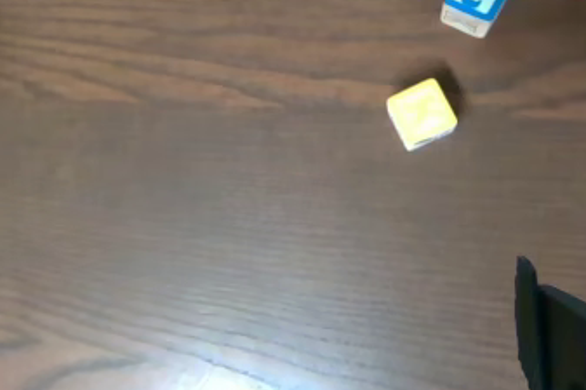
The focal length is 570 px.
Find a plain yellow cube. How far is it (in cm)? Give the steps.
Position in the image: (425, 121)
Edge pixels: (395, 127), (448, 101)
Apparent size = sqrt((448 - 395)^2 + (127 - 101)^2) = 59 px
Real size: about 3.3 cm
Distance = focal length * real size / apparent size = 570 * 3.3 / 59 = 31.9 cm
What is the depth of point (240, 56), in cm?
39.5
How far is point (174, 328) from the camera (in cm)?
38.1
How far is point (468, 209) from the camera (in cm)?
33.7
